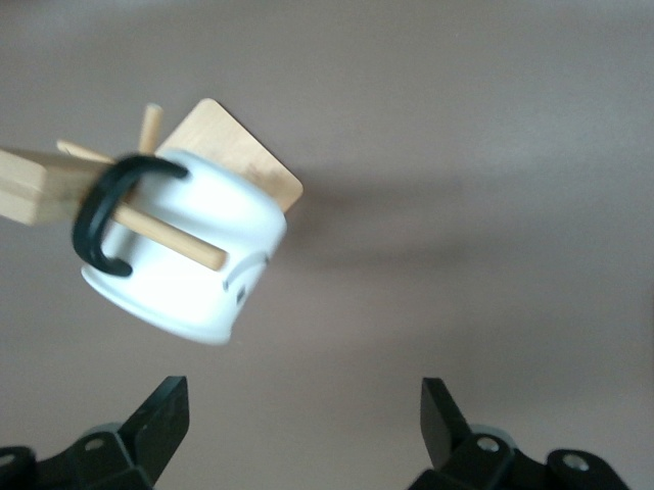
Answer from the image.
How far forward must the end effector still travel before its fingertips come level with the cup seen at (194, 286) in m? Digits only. 0.047
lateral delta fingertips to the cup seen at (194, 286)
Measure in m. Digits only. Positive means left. +0.061
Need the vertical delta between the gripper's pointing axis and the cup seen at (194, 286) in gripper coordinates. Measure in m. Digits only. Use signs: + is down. -0.039
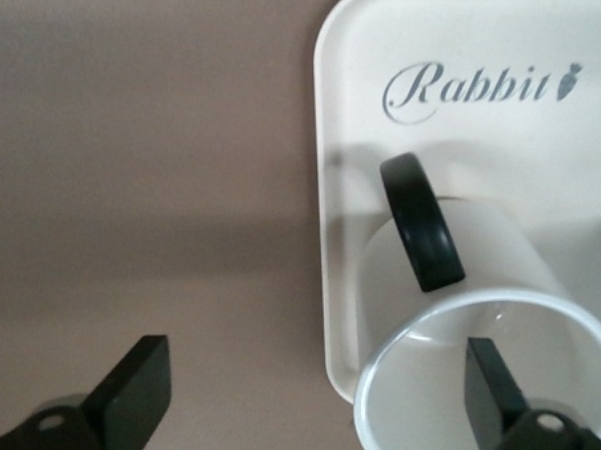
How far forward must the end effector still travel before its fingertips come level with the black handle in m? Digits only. 0.011
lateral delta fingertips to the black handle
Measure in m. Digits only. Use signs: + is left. -0.034
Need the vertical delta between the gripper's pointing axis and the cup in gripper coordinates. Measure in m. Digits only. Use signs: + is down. -0.023
